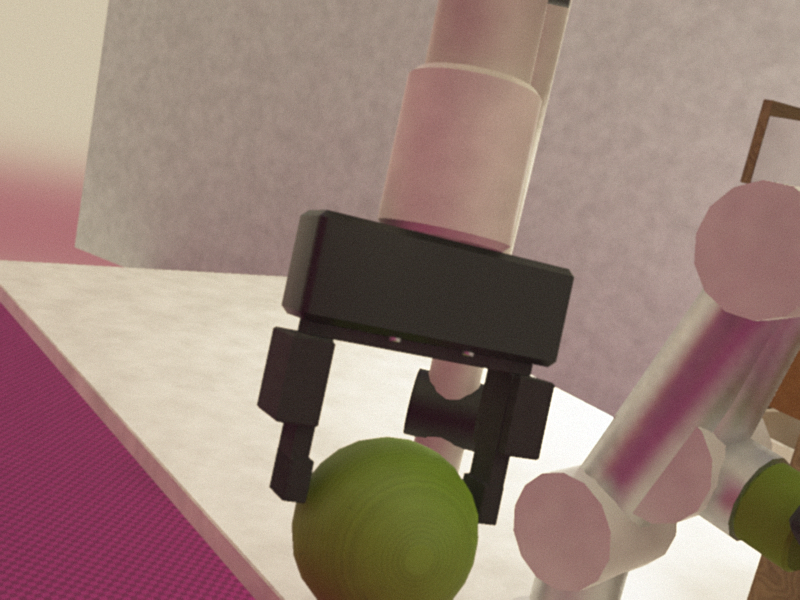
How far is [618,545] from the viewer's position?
2.437 ft

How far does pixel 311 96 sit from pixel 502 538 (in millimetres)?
3645

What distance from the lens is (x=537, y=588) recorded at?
80.9 centimetres

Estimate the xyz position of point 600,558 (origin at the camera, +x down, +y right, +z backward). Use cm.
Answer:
(20.1, 15.6, -74.0)

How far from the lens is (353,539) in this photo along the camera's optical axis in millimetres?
362

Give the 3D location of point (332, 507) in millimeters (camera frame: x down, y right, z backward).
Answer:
(81, -26, -369)

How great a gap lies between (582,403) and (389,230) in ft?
4.37

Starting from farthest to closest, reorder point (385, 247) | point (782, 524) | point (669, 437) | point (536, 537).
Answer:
point (536, 537), point (669, 437), point (782, 524), point (385, 247)

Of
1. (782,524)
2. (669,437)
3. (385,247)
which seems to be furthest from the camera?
(669,437)

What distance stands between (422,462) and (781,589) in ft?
2.25

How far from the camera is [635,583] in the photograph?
1.02 meters

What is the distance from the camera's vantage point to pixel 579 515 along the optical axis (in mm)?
754

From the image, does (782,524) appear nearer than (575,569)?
Yes

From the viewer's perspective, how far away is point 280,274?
4.63 meters

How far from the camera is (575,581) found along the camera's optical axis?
75.7 centimetres

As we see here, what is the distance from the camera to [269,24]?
4.57 metres

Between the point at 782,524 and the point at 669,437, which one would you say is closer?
the point at 782,524

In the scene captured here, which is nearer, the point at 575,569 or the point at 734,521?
the point at 734,521

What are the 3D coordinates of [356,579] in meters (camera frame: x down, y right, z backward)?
(0.107, -0.017, -0.363)

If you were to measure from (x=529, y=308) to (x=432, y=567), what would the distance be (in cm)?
11.4

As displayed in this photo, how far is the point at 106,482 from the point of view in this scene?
2.73m

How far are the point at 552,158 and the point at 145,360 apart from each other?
8.857ft

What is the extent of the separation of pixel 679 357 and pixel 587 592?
0.706 ft
